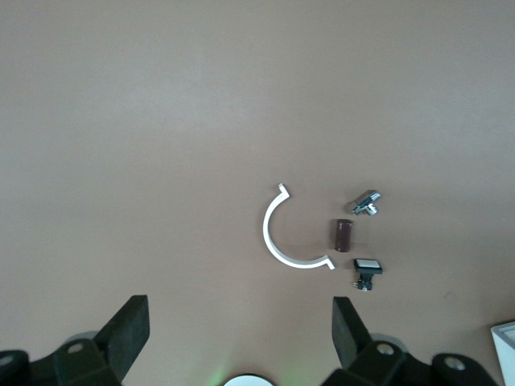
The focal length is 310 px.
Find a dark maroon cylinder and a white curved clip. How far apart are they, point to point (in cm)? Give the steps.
Dark maroon cylinder: pixel (344, 225), depth ≈ 60.3 cm
White curved clip: pixel (324, 260), depth ≈ 62.1 cm
Offset across the image ≈ 8.0 cm
Depth offset = 62.1 − 60.3 = 1.8 cm
Total distance = √(offset across the image² + depth offset²) = √(8.0² + 1.8²) = 8.2 cm
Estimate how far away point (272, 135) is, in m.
0.609
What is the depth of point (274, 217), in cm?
63.7
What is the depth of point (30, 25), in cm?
60.8
